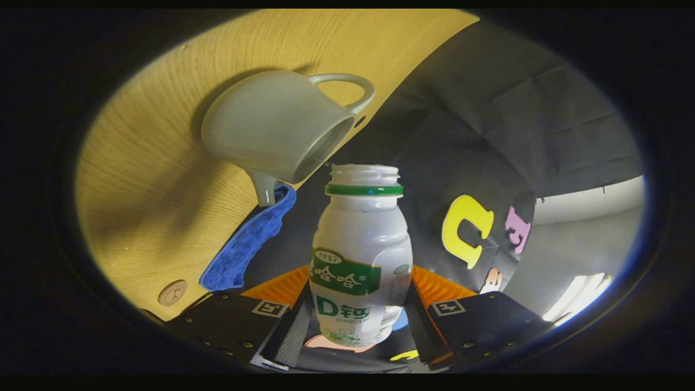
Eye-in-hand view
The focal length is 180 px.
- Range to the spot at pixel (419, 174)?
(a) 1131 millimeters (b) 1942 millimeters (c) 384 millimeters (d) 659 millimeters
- (d) 659 millimeters
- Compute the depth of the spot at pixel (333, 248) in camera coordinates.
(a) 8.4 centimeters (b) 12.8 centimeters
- (a) 8.4 centimeters
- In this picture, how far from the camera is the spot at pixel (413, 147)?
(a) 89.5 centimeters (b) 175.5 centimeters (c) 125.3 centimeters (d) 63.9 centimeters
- (d) 63.9 centimeters
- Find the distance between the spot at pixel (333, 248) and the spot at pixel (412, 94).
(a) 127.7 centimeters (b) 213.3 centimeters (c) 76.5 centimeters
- (c) 76.5 centimeters
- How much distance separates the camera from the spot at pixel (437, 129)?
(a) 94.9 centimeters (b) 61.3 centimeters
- (b) 61.3 centimeters
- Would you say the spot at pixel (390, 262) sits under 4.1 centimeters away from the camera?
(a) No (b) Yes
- (a) No
